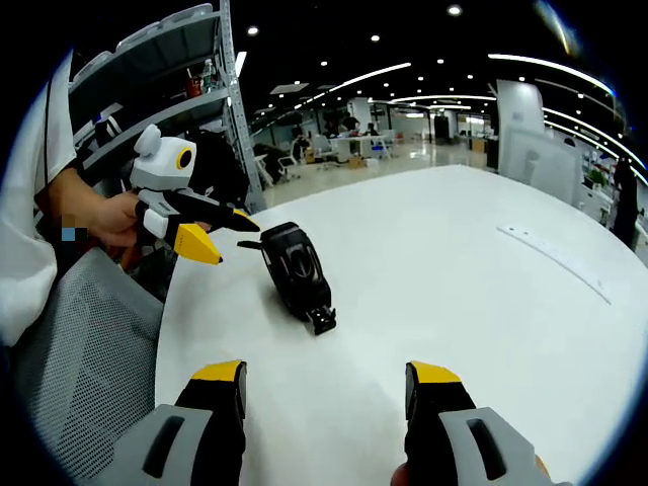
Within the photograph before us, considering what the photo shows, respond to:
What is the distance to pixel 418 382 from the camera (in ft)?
0.247

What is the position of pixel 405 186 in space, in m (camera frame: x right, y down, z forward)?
(0.226, -0.199, 0.561)

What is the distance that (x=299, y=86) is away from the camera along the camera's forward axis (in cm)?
425.1

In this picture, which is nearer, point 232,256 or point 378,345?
point 378,345

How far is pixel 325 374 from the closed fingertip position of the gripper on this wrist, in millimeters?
51

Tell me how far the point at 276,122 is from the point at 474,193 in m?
5.662

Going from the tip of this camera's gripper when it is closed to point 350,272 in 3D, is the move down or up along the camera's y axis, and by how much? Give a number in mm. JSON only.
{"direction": "up", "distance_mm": 40}

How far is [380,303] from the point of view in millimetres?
223

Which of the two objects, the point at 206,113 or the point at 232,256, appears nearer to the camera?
the point at 232,256

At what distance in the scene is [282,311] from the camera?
0.792 feet

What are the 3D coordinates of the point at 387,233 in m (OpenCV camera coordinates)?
(0.103, -0.039, 0.352)

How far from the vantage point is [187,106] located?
24.93 inches

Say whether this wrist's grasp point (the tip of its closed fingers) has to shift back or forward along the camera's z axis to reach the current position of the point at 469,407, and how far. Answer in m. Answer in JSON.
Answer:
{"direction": "back", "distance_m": 0.075}

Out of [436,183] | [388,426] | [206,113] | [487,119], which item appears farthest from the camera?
[487,119]

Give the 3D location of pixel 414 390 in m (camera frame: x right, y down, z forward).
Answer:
(0.037, 0.056, 0.072)

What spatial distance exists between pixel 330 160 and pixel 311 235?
4926 mm

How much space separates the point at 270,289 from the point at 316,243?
0.405 feet

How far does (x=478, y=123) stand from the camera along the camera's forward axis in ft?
11.763

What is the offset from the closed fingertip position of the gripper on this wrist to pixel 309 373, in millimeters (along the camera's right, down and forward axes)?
(-19, 38, 38)

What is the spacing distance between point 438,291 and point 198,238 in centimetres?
23.8

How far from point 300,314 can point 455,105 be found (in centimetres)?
675.2

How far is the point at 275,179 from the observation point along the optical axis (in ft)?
13.771

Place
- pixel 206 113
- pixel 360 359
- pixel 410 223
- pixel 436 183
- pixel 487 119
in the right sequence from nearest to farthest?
pixel 360 359
pixel 410 223
pixel 436 183
pixel 206 113
pixel 487 119

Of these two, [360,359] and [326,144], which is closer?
[360,359]

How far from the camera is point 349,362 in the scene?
0.167 meters

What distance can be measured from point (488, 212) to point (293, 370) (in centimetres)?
45.8

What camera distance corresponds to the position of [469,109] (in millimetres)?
3790
